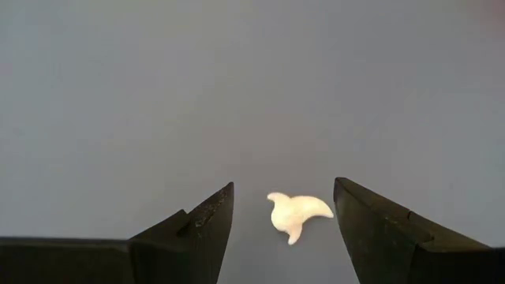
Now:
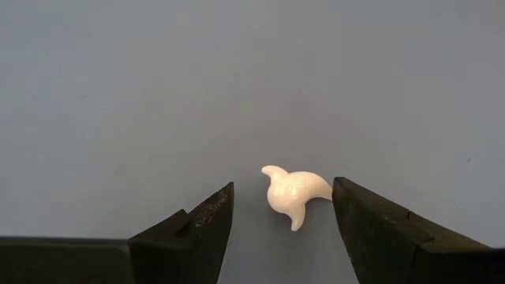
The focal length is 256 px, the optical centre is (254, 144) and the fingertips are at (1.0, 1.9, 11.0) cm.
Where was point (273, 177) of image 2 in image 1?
[277, 202]
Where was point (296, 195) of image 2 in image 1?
[296, 214]
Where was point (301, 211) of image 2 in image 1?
[300, 227]
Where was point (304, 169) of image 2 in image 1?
[303, 192]
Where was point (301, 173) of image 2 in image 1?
[302, 197]
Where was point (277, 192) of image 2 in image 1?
[279, 213]
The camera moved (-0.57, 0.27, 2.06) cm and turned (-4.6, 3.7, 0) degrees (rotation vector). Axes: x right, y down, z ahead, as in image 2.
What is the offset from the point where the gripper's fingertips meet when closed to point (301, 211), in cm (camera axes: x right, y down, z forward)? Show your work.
Same point in image 1: (300, 227)
Lens distortion: small
Corrected for the turn = (300, 227) rotated by (4.6, -3.7, 0) degrees = (282, 204)
Disparity in x = 282 − 301 = -19 px
Pixels from centre = 282 − 254 = 28 px
Depth = (focal length × move right − pixels from centre × move ahead) ÷ disparity = (256 × (-0.57) − 28 × 2.06) ÷ (-19) = (-145.92 − 57.68) ÷ (-19) = -203.6 ÷ (-19) = 10.7 cm
Right of the camera = (x − centre x) × depth ÷ focal length = (301 − 254) × 10.7 ÷ 256 = 2.0 cm
Down from the camera = (y − centre y) × depth ÷ focal length = (211 − 144) × 10.7 ÷ 256 = 2.8 cm
From the fingertips = (right, down, depth) − fingertips = (2.0, 2.8, 10.7) − (1.0, 1.9, 11.0) = (1.0, 0.9, -0.3) cm
Is that point where the fingertips would close? yes
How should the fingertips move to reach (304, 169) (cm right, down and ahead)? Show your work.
Same point in image 1: (303, 192)
Lens distortion: small
Corrected for the turn = (303, 192) rotated by (4.6, -3.7, 0) degrees = (286, 171)
Disparity in x = 286 − 304 = -18 px
Pixels from centre = 286 − 254 = 32 px
Depth = (focal length × move right − pixels from centre × move ahead) ÷ disparity = (256 × (-0.57) − 32 × 2.06) ÷ (-18) = (-145.92 − 65.92) ÷ (-18) = -211.84 ÷ (-18) = 11.8 cm
Right of the camera = (x − centre x) × depth ÷ focal length = (304 − 254) × 11.8 ÷ 256 = 2.3 cm
Down from the camera = (y − centre y) × depth ÷ focal length = (169 − 144) × 11.8 ÷ 256 = 1.2 cm
From the fingertips = (right, down, depth) − fingertips = (2.3, 1.2, 11.8) − (1.0, 1.9, 11.0) = (1.3, -0.7, 0.8) cm
Is that point where the fingertips would close? maybe
